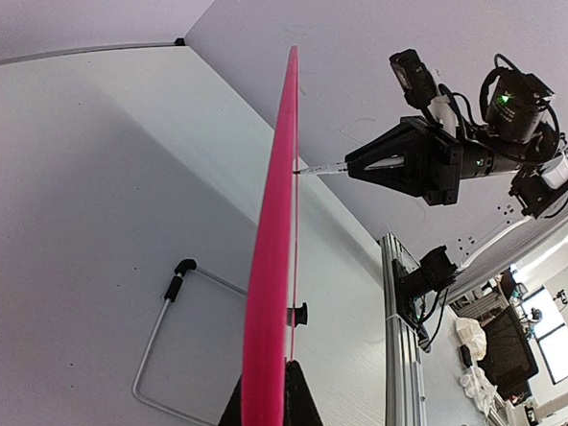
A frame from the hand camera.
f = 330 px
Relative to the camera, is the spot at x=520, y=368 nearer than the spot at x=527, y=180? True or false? False.
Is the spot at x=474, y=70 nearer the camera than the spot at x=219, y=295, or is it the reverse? spot at x=219, y=295
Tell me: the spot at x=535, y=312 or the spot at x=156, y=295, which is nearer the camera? spot at x=156, y=295
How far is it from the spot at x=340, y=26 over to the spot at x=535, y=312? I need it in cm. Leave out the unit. 414.4
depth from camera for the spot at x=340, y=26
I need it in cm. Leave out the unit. 63.8
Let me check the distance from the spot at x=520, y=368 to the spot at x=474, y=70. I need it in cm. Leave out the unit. 202.7
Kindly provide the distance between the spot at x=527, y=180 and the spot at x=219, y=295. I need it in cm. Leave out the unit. 38.4
